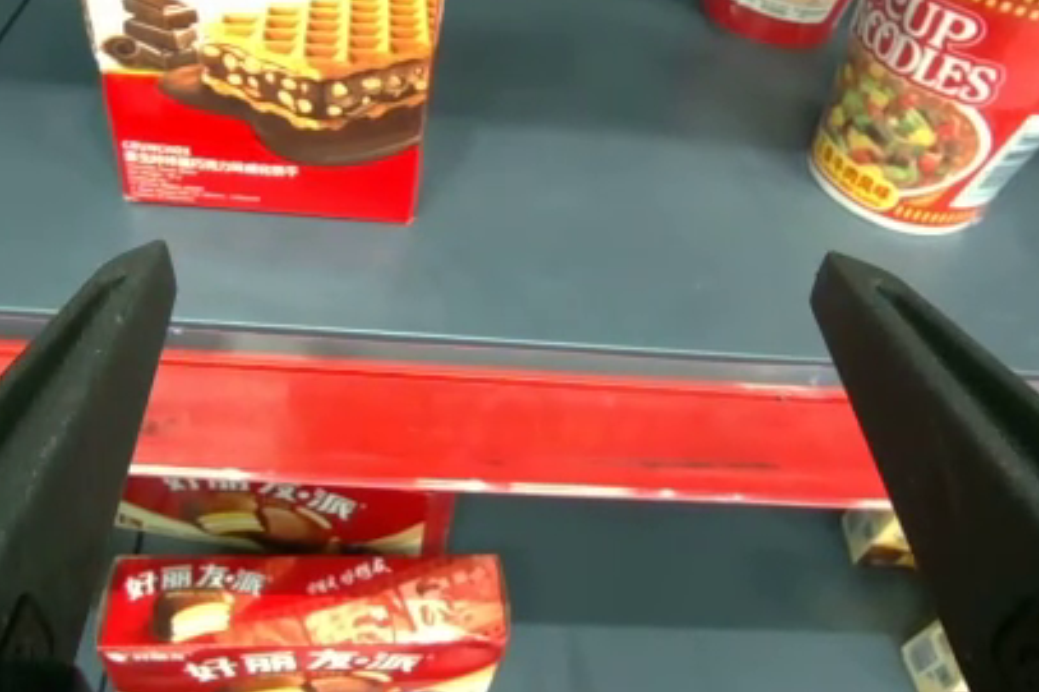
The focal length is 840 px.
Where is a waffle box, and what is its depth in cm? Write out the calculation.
Position in the image: (266, 6)
Edges: (90, 30), (437, 30)
Size in pixels = 437 − 90 = 347 px
Physical size ≈ 10.3 cm
Depth = focal length × physical size ÷ size in pixels = 840 × 10.3 ÷ 347 = 24.9 cm
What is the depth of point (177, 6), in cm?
24.4
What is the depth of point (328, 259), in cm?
27.9
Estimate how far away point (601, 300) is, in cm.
28.0
